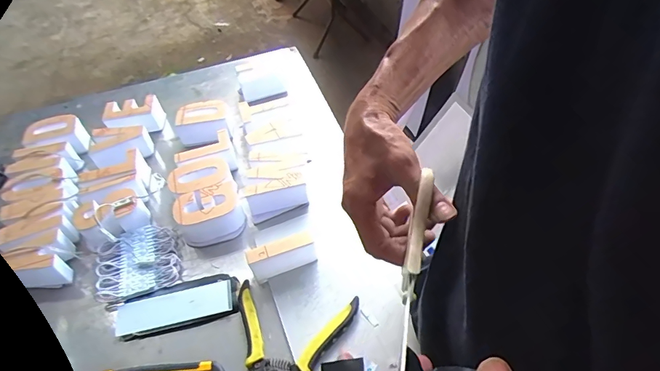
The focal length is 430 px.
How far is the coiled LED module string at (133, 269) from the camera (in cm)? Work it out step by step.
Endpoints: (95, 266), (182, 266)
True span ≈ 11.4 cm
Span in the image = 182 − 95 = 87 px
Depth = focal length × true span ÷ span in the image = 430 × 11.4 ÷ 87 = 56.3 cm
